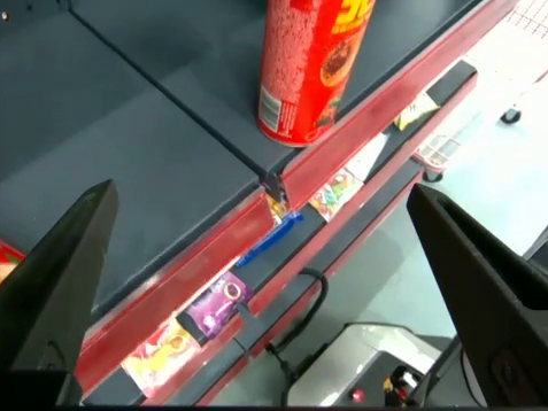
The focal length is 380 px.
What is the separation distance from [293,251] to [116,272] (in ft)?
1.62

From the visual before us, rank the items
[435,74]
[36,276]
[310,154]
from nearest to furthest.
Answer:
[36,276] → [310,154] → [435,74]

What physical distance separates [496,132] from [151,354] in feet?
5.33

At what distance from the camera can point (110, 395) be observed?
568mm

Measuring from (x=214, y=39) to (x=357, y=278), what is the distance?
105.6 centimetres

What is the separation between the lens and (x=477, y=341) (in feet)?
0.33

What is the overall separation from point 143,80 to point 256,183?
152 mm

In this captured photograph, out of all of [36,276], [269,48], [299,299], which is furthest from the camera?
[299,299]

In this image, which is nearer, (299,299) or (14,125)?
(14,125)

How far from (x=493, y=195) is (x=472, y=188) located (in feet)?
0.25

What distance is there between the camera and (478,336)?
0.10 m

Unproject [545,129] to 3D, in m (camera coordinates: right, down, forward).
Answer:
(1.123, -0.318, 1.709)

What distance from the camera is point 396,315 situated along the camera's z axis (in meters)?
1.26

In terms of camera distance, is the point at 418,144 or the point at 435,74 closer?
the point at 435,74

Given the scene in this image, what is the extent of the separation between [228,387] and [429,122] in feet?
2.83

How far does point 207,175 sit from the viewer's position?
11.74 inches

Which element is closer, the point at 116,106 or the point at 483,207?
the point at 116,106

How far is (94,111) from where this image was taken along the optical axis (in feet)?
1.05

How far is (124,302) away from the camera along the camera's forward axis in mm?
242

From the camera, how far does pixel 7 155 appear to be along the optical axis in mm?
290

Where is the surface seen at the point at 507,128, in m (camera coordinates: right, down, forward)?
(0.956, -0.320, 1.675)

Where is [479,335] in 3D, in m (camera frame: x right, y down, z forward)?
(0.051, 0.033, 0.099)

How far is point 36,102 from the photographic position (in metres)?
0.32
